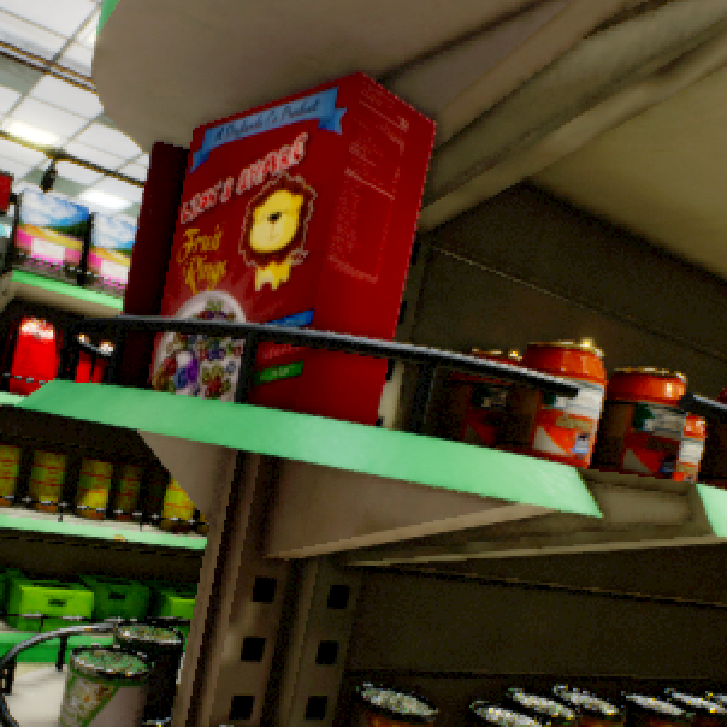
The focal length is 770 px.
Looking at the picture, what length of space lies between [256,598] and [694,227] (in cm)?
113

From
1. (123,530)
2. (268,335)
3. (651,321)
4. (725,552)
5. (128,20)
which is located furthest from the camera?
(123,530)

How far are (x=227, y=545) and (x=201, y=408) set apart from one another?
1.41 ft

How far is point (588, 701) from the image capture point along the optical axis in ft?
5.39

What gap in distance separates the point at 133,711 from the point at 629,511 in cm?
78

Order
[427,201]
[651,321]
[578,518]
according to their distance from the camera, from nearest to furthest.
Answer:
[578,518] → [427,201] → [651,321]

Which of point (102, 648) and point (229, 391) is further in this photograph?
point (102, 648)

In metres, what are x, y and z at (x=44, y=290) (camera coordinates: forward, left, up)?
(3.64, 1.57, 0.36)

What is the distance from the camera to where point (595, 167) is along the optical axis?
4.93 feet

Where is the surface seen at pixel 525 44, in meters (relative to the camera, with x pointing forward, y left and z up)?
(1.06, -0.18, 0.37)

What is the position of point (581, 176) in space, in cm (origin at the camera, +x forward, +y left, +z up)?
(155, -36, 31)

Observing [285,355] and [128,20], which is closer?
[285,355]

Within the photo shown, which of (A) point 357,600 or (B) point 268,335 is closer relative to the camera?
(B) point 268,335

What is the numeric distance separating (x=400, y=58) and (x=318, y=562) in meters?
0.77

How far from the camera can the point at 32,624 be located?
3.59 metres

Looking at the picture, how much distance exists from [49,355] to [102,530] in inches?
37.5

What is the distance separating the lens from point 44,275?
3.90 metres

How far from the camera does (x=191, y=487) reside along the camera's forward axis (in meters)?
1.43

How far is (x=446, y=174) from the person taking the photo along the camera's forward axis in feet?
4.38

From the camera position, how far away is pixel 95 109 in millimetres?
9464

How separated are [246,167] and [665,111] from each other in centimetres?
62

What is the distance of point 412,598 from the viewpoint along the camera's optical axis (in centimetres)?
146

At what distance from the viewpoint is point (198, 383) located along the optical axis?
104 centimetres
